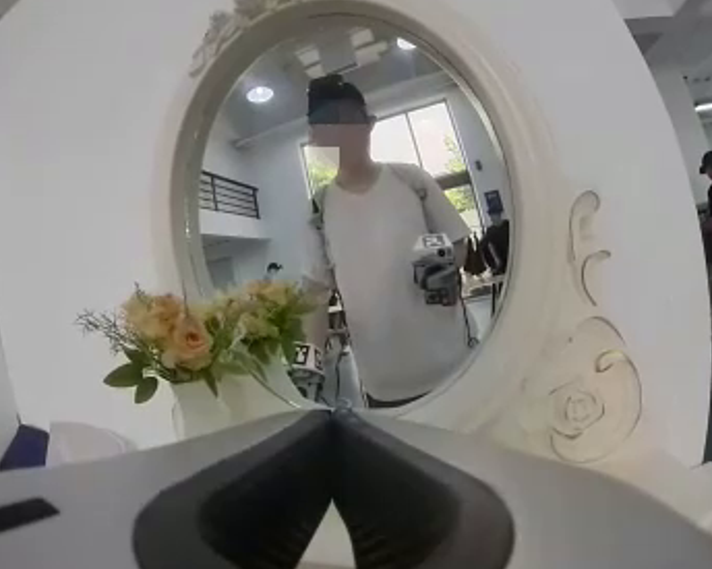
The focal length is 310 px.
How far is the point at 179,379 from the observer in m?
0.33

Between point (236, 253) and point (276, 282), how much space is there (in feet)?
0.26

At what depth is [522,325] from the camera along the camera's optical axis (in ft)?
0.99

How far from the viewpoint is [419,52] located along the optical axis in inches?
13.14

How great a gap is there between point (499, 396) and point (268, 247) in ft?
1.18

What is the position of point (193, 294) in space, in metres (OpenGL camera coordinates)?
(-0.240, -0.018, -0.428)

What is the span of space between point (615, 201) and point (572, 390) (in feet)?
0.67

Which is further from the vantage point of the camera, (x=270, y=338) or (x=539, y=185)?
(x=270, y=338)

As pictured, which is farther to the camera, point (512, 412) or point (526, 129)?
point (512, 412)

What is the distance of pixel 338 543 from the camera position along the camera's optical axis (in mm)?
294

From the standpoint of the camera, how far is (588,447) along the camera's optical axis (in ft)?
0.96

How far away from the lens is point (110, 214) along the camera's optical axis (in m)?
0.46

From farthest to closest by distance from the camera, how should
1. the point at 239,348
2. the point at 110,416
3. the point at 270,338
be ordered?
the point at 110,416
the point at 270,338
the point at 239,348

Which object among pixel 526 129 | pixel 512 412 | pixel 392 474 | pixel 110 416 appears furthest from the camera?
pixel 110 416

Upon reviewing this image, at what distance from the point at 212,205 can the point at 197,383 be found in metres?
0.28

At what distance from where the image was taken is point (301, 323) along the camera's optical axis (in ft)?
1.45

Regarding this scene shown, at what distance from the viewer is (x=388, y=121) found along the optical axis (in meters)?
0.38

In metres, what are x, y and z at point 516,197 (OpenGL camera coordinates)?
(0.164, 0.086, -0.294)

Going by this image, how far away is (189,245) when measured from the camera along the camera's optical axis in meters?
0.44

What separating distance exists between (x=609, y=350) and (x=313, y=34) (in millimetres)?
554

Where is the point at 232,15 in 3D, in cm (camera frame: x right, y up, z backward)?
(-17.3, 38.8, -33.7)

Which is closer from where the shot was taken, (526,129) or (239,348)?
(526,129)

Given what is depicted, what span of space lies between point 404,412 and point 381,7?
0.50m
